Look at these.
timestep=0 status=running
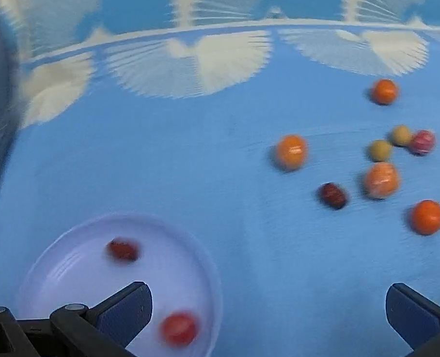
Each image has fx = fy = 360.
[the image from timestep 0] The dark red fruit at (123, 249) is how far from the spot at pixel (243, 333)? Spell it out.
Fourteen centimetres.
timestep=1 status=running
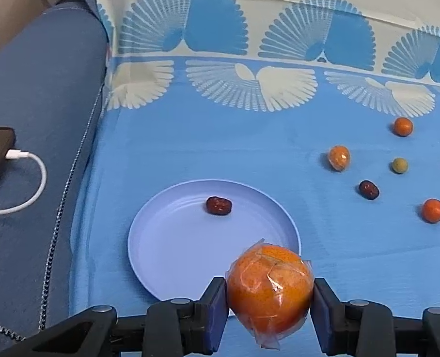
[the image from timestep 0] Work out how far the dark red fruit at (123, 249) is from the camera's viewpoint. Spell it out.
Thirty-four centimetres.
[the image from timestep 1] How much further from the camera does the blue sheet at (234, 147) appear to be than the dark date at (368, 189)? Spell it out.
Eight centimetres.
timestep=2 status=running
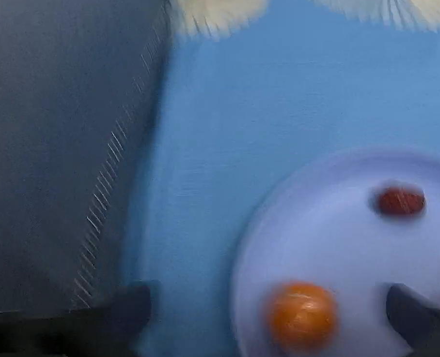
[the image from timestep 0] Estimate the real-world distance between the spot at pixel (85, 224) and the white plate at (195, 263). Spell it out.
Thirteen centimetres.
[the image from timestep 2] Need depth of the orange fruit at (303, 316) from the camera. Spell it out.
Eighteen centimetres.
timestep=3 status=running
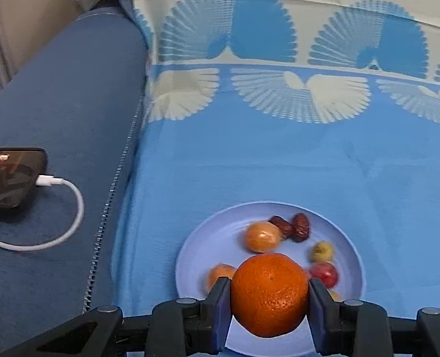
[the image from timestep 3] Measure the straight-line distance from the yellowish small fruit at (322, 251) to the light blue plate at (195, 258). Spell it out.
Fourteen centimetres.
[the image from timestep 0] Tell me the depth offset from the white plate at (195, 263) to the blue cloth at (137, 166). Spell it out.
Twelve centimetres.
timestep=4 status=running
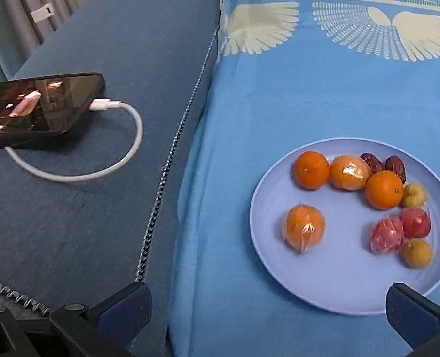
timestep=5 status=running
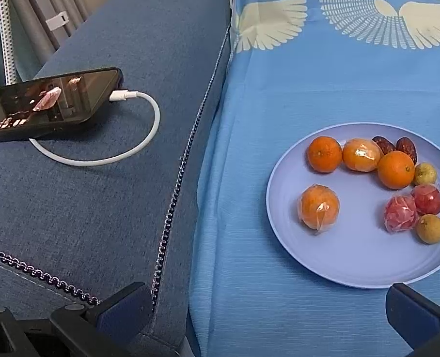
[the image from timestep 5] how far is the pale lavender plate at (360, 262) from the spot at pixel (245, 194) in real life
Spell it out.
Fourteen centimetres.
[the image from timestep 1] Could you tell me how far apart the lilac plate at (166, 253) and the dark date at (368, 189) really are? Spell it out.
Thirty centimetres.
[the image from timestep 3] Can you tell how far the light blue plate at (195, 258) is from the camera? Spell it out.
Forty centimetres.
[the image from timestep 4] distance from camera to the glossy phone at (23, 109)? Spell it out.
Twenty-six centimetres.
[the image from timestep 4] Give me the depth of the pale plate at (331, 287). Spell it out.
Twenty-nine centimetres.
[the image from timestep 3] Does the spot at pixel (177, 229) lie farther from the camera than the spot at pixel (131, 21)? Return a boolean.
False
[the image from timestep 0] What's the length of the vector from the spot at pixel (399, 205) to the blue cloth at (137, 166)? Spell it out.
Thirty-one centimetres.
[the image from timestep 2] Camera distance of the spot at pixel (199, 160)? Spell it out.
Twenty-eight centimetres.
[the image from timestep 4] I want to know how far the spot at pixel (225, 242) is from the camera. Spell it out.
Thirty-four centimetres.
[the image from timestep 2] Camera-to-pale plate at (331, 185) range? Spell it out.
Twenty-three centimetres.
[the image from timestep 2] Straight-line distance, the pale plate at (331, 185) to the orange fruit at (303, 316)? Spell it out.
Nine centimetres.
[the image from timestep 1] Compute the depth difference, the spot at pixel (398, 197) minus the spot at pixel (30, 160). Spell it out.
Seventeen centimetres.
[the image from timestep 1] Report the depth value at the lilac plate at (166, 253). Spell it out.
Forty-two centimetres.
